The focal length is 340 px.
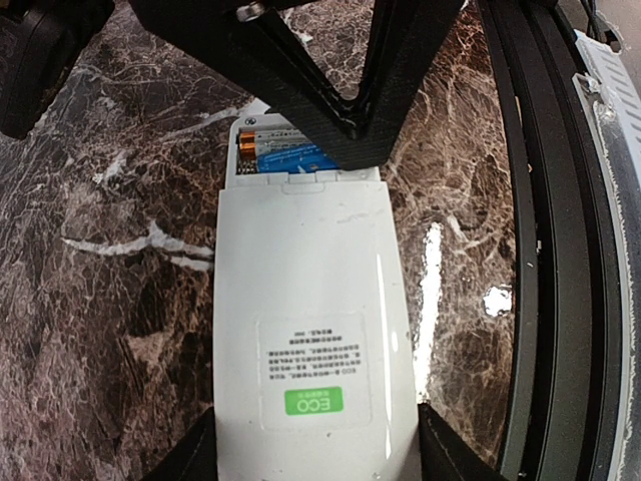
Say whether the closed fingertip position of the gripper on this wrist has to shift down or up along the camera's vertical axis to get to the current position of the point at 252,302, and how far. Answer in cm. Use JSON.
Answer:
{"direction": "up", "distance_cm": 3.8}

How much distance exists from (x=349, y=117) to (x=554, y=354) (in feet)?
0.36

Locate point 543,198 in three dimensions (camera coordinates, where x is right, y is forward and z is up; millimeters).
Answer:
(99, 123, 18)

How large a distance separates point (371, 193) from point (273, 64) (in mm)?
52

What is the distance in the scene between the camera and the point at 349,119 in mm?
93

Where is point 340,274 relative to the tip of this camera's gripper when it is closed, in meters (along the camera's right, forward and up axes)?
(0.005, 0.002, 0.045)

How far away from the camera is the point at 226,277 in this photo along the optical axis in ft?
0.31

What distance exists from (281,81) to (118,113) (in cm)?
11.8

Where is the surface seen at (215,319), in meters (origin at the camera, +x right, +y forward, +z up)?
(-0.026, 0.091, -0.021)

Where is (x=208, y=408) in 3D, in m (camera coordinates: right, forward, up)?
(-0.033, 0.098, -0.053)

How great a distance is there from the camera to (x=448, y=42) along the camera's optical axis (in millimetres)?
158

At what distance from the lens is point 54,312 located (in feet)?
0.36

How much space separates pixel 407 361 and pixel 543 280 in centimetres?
7.1

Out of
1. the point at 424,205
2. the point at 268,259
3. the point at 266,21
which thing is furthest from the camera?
the point at 424,205

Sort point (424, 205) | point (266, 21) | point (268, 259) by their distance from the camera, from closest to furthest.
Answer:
point (266, 21)
point (268, 259)
point (424, 205)

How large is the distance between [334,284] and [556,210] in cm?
10.5

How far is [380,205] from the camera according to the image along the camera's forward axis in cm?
10.4

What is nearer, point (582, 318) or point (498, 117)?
point (582, 318)

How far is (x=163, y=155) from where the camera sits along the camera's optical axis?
0.434 ft

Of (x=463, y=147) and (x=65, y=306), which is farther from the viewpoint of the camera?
(x=463, y=147)

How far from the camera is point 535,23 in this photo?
17.5 cm

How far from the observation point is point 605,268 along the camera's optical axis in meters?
0.11

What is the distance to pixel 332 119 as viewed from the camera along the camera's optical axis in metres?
0.09

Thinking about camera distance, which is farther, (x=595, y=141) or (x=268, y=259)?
(x=595, y=141)

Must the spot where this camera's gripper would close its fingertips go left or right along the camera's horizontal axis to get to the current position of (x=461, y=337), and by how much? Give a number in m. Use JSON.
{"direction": "right", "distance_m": 0.048}

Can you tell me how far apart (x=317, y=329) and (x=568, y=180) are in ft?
0.43

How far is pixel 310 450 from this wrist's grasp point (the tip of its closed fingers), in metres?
0.02
